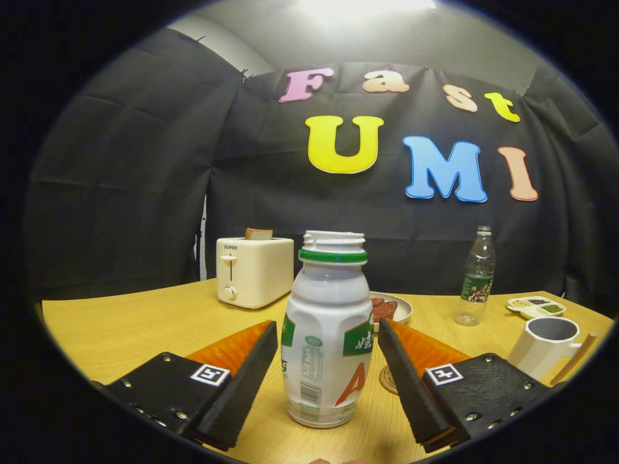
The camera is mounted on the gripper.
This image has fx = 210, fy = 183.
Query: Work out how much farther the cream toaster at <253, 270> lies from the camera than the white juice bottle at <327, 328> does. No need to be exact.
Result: 0.28 metres, approximately.
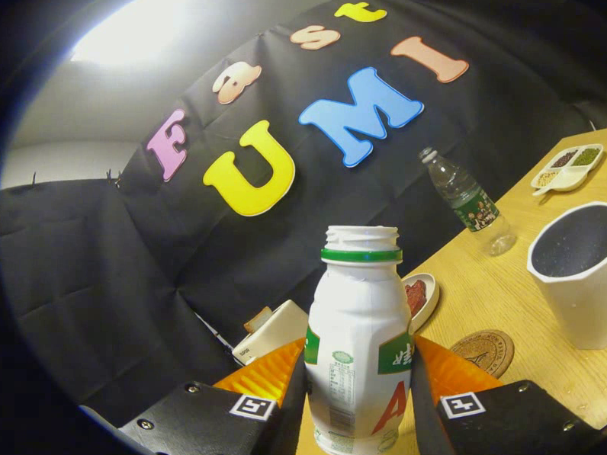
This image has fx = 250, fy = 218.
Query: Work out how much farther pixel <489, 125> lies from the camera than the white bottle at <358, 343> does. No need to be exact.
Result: 0.51 metres, approximately.
